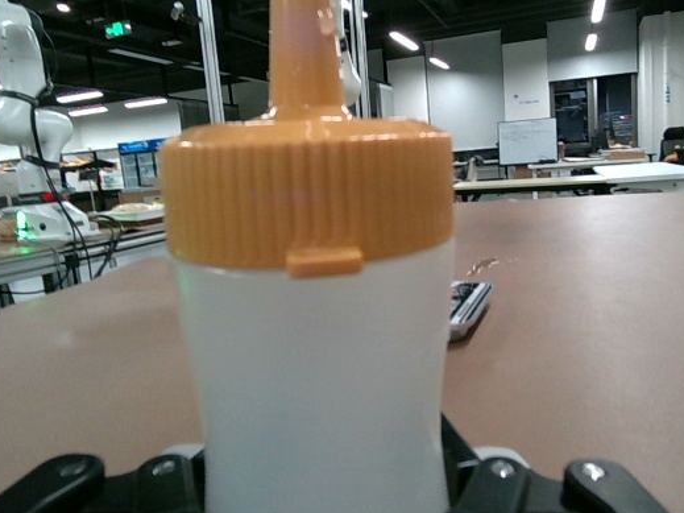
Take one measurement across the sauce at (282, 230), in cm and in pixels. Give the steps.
Actual size ≈ 4.8 cm
Edge pixels: (166, 230), (454, 230)
Size in the image = 454 - 166 = 288 px
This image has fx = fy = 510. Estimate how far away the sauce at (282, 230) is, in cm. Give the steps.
Depth = focal length × actual size / size in the image = 510 × 4.8 / 288 = 8.5 cm
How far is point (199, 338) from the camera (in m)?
0.083
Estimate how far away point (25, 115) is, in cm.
145.7
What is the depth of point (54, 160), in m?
1.532
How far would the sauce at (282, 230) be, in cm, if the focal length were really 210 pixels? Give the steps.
Depth = focal length × actual size / size in the image = 210 × 4.8 / 288 = 3.5 cm
